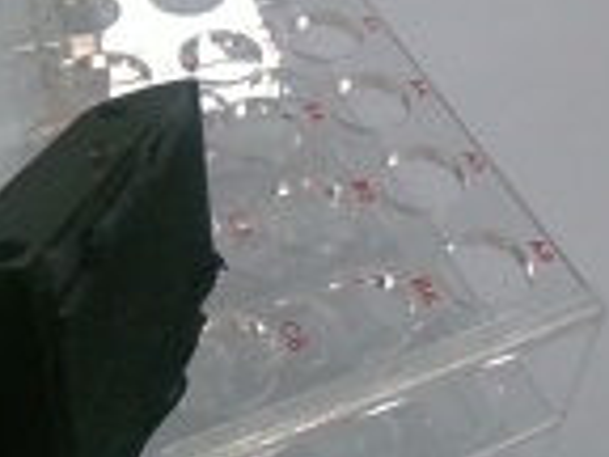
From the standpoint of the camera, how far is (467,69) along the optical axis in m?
0.310

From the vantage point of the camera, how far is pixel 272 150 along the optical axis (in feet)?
0.606

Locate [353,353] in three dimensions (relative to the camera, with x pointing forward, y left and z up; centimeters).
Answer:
(15.4, -0.9, -2.0)

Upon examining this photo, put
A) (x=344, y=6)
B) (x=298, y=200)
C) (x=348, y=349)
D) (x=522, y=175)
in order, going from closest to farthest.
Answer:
(x=348, y=349) < (x=298, y=200) < (x=344, y=6) < (x=522, y=175)

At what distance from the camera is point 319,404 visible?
0.478 feet

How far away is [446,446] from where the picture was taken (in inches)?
7.07

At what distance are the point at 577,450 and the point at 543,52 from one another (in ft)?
0.507

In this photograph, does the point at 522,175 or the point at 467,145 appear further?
the point at 522,175

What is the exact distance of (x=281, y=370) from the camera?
15.2cm

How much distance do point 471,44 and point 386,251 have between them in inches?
6.81

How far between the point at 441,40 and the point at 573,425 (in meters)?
0.152

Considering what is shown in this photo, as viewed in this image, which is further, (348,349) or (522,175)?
(522,175)

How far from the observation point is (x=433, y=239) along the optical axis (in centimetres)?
17.0

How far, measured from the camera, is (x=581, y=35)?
325mm

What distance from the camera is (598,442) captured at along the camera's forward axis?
219mm

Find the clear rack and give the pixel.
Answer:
(399,315)

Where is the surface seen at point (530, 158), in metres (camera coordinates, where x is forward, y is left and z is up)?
(0.282, -0.071, 0.022)

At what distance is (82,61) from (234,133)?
0.039 meters
